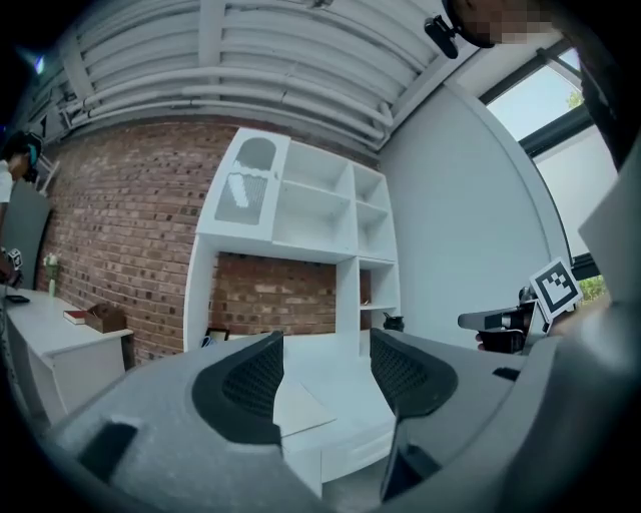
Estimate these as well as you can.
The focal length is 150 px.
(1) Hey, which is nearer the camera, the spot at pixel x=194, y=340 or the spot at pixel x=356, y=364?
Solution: spot at pixel x=194, y=340
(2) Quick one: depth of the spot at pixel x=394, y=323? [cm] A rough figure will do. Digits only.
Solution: 57
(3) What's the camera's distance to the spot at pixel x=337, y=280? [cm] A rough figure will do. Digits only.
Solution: 89
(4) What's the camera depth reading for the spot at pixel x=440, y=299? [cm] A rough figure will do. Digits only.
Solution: 83
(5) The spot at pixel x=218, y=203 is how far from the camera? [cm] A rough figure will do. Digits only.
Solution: 51
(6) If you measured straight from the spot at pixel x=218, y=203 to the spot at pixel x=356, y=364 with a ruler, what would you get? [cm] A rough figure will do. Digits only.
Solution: 87
